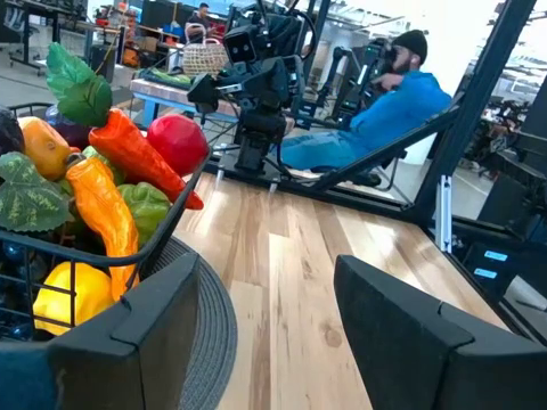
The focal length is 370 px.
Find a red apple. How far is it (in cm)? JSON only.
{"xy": [176, 137], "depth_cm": 37.1}
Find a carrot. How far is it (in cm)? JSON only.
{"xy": [117, 140], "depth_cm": 30.5}
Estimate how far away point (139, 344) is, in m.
0.06
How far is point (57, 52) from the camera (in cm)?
28.5
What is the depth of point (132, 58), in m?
4.03
